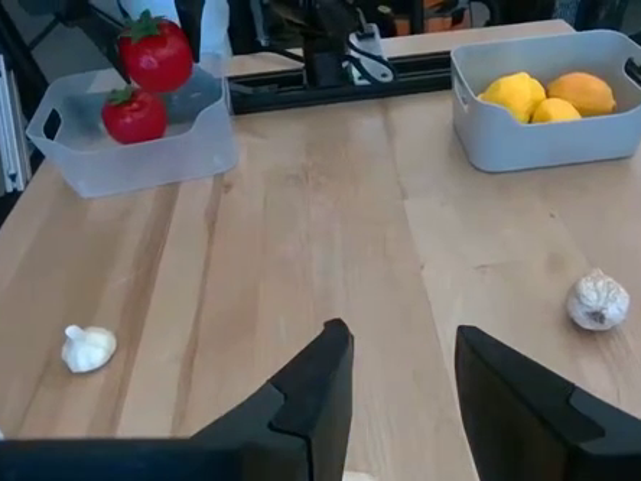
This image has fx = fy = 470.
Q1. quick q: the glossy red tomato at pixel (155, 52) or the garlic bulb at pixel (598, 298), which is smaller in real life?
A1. garlic bulb

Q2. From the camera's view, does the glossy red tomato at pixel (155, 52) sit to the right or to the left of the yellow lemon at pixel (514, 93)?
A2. left

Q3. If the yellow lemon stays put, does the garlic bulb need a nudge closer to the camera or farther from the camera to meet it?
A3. farther

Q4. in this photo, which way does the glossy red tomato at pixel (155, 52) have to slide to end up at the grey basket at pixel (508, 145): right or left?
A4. right

